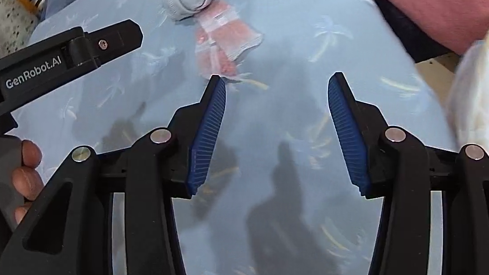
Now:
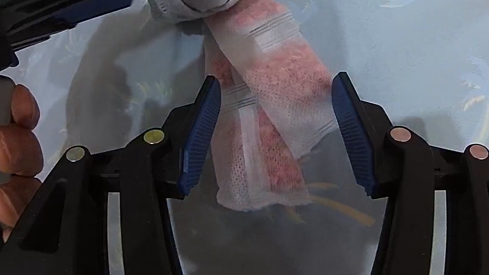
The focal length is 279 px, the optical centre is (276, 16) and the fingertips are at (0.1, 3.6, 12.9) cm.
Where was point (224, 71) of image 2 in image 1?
[203, 35]
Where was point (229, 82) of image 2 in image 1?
[205, 40]
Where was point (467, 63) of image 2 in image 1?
[318, 18]
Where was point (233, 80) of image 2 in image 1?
[207, 37]
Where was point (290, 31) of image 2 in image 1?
[232, 16]
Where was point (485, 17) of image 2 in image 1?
out of view
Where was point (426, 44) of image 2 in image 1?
[296, 12]
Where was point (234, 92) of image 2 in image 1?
[208, 42]
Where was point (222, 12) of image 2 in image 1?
[201, 9]
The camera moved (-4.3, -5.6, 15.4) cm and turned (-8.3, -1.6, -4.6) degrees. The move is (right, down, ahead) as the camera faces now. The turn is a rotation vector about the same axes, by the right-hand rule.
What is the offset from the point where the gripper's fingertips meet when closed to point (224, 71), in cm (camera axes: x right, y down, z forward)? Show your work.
Match in image 1: (203, 35)
Lens distortion: small
Corrected for the turn = (203, 35) rotated by (8.3, 1.6, 4.6) degrees = (211, -11)
Shift in y = -11 − 71 = -82 px
Pixels from centre = -11 − 16 = -27 px
Depth = (focal length × move down − pixels from centre × move ahead) ÷ shift = (279 × (-5.6) − (-27) × 15.4) ÷ (-82) = (-1562.4 − (-415.8)) ÷ (-82) = -1146.6 ÷ (-82) = 14.0 cm
Right of the camera = (x − centre x) × depth ÷ focal length = (224 − 276) × 14.0 ÷ 279 = -2.6 cm
Down from the camera = (y − centre y) × depth ÷ focal length = (71 − 16) × 14.0 ÷ 279 = 2.8 cm
Offset = (right, down, depth) − fingertips = (-2.6, 2.8, 14.0) − (0.1, 3.6, 12.9) = (-2.7, -0.8, 1.1) cm
Would the fingertips close on that exact spot? maybe
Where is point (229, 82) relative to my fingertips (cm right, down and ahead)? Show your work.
Match in image 1: (205, 40)
Lens distortion: small
Corrected for the turn = (205, 40) rotated by (8.3, 1.6, 4.6) degrees = (213, -6)
Shift in y = -6 − 82 = -88 px
Pixels from centre = -6 − 16 = -22 px
Depth = (focal length × move down − pixels from centre × move ahead) ÷ shift = (279 × (-5.6) − (-22) × 15.4) ÷ (-88) = (-1562.4 − (-338.8)) ÷ (-88) = -1223.6 ÷ (-88) = 13.9 cm
Right of the camera = (x − centre x) × depth ÷ focal length = (229 − 276) × 13.9 ÷ 279 = -2.3 cm
Down from the camera = (y − centre y) × depth ÷ focal length = (82 − 16) × 13.9 ÷ 279 = 3.3 cm
Offset = (right, down, depth) − fingertips = (-2.3, 3.3, 13.9) − (0.1, 3.6, 12.9) = (-2.4, -0.3, 1.0) cm
Would the fingertips close on that exact spot? maybe
